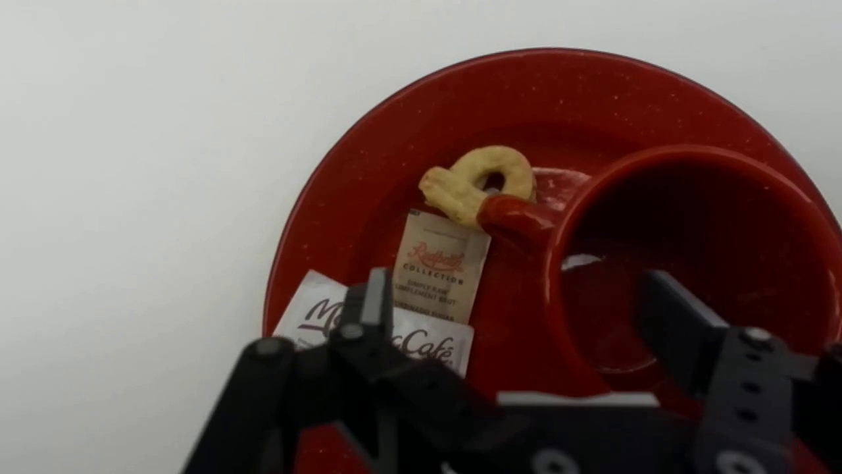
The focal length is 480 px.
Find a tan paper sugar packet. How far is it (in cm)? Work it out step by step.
Location: (443, 251)
Opposite edges: (396, 255), (480, 278)
Size in pixels = sqrt((480 - 396)**2 + (278 - 255)**2) = 87 px
Actual size ~ 4.1 cm
Distance = focal length * actual size / size in pixels = 480 * 4.1 / 87 = 22.6 cm
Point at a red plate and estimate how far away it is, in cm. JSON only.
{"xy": [568, 104], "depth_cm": 22.5}
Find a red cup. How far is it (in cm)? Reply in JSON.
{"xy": [688, 211], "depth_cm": 19.3}
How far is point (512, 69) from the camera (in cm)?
22.6
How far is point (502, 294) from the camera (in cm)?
22.9
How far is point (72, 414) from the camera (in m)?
0.24
